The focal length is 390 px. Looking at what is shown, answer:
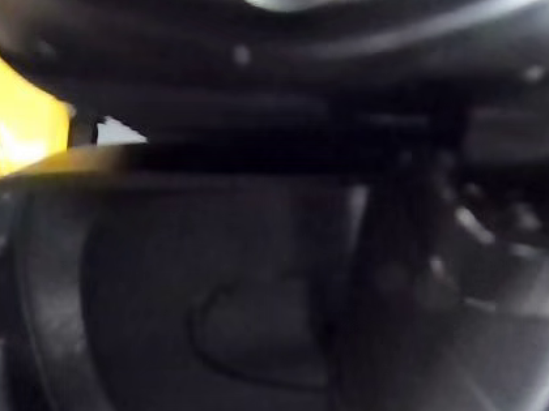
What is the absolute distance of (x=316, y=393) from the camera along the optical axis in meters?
0.083

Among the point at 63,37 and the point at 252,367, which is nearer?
the point at 63,37

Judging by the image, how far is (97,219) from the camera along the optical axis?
72 mm

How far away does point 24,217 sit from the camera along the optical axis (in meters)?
0.071

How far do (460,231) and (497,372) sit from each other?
0.020m

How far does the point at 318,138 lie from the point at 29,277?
0.062 metres

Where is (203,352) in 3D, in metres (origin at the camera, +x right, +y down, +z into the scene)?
(-0.015, 0.032, 0.081)

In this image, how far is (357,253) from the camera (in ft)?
0.198

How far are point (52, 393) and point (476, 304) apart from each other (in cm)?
8.7

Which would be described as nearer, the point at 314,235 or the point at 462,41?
the point at 462,41

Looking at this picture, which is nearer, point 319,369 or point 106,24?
point 106,24

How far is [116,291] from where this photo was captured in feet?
0.253

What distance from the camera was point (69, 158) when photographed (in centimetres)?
6.9

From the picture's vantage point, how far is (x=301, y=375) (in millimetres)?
82

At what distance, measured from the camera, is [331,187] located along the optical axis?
0.065 metres

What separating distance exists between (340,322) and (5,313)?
0.065m

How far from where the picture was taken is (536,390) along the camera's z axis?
0.159ft

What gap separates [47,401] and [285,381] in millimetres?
53

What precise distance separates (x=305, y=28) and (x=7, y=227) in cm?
6.2

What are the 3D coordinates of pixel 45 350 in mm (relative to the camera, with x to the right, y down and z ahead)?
(-49, 31, 79)

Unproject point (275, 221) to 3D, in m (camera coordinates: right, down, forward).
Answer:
(0.000, 0.003, 0.070)
